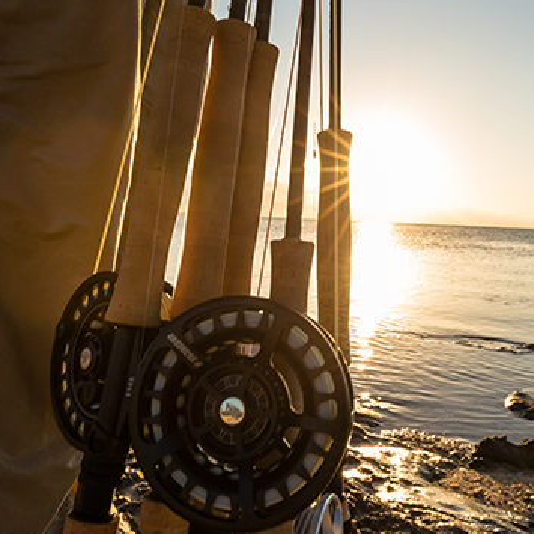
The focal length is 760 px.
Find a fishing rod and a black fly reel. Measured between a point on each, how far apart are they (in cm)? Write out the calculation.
Fishing rod: pixel (227, 376), depth ≈ 38.7 cm
Black fly reel: pixel (239, 414), depth ≈ 37.8 cm
Offset across the image ≈ 1.8 cm
Depth offset = 38.7 - 37.8 = 0.9 cm
Straight-line distance = √(offset across the image² + depth offset²) = √(1.8² + 0.9²) = 2.0 cm
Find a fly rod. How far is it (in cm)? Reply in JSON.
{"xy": [145, 257], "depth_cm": 46.7}
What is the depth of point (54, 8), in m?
0.506
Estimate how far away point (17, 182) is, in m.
0.500
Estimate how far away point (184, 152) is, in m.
0.511
